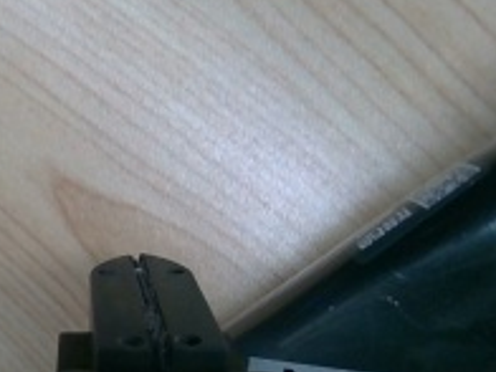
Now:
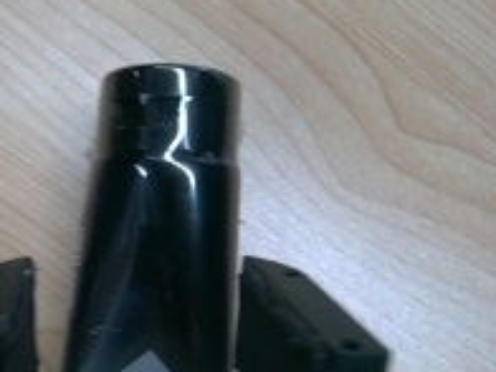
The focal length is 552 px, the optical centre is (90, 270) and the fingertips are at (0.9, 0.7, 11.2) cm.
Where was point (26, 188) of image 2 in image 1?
[254, 148]
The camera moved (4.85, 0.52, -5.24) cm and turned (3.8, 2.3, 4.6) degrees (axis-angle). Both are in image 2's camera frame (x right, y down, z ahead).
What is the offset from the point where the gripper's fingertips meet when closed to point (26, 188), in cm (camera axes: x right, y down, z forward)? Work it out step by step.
Same point in image 1: (254, 148)
Lens distortion: small
Without the rotation = (254, 148) rotated by (-3.8, -2.3, -4.6) degrees = (220, 175)
Parallax in x = 220 − 26 = 194 px
Pixels from centre = 220 − 90 = 130 px
Depth = (focal length × move right − pixels from centre × move ahead) ÷ parallax = (552 × 4.85 − 130 × (-5.24)) ÷ 194 = (2677.2 − (-681.2)) ÷ 194 = 3358.4 ÷ 194 = 17.3 cm
Right of the camera = (x − centre x) × depth ÷ focal length = (26 − 90) × 17.3 ÷ 552 = -2.0 cm
Down from the camera = (y − centre y) × depth ÷ focal length = (188 − 270) × 17.3 ÷ 552 = -2.6 cm
From the fingertips = (right, down, depth) − fingertips = (-2.0, -2.6, 17.3) − (0.9, 0.7, 11.2) = (-2.9, -3.3, 6.1) cm
Between the fingers? no
